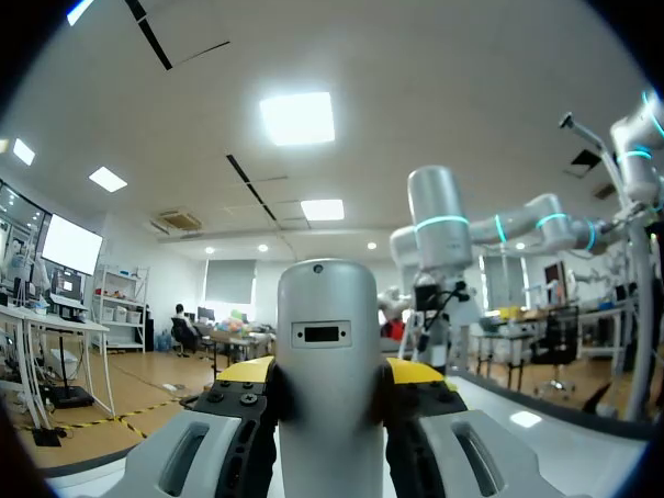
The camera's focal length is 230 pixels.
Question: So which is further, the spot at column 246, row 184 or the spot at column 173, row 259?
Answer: The spot at column 173, row 259 is further.

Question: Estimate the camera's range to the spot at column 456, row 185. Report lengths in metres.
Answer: I'd estimate 0.37 m.

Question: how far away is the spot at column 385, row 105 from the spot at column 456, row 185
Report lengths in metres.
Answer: roughly 1.80 m

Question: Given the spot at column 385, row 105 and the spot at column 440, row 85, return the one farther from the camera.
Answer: The spot at column 385, row 105 lies farther out.

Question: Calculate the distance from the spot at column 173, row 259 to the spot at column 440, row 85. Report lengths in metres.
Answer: 5.87 m

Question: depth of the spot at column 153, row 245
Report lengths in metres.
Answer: About 4.06 m.

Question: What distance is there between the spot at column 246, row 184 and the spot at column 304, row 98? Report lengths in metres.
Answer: Just about 1.62 m.

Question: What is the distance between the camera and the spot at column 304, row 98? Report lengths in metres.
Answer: Its depth is about 1.58 m.

